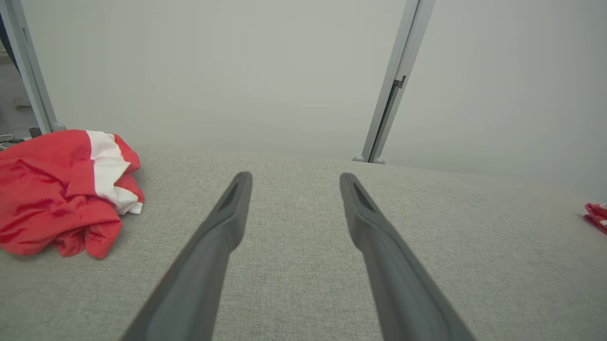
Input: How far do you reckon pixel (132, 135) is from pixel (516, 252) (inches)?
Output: around 36.9 inches
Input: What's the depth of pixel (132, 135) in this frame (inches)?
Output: around 28.3 inches
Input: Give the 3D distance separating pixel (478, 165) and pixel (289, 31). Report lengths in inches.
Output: around 29.8 inches
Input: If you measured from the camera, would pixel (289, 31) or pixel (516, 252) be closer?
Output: pixel (516, 252)
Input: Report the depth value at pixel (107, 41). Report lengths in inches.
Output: around 23.0 inches
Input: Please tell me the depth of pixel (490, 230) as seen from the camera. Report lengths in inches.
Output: around 11.9 inches
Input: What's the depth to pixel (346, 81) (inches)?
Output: around 25.5 inches
